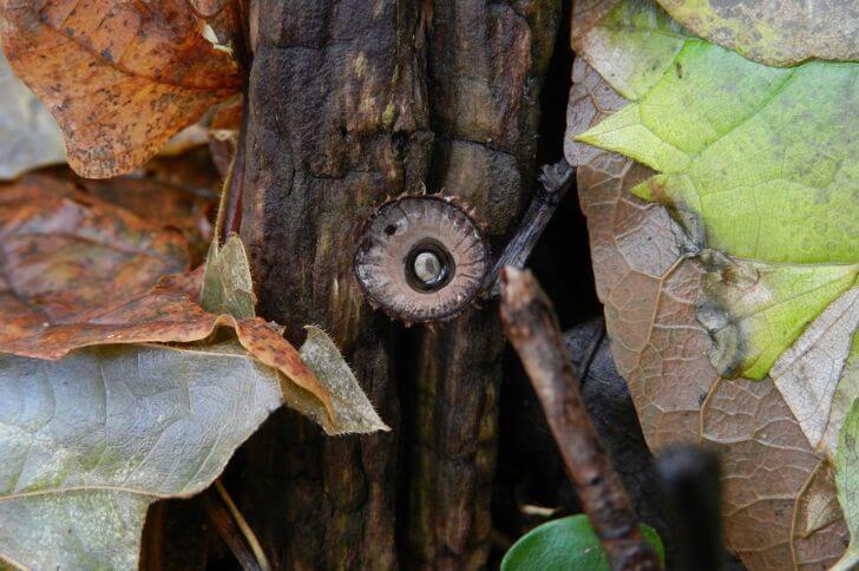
What's the camera's distance to the cup-shaped fungus? Roughly is fine. Answer: 3 inches
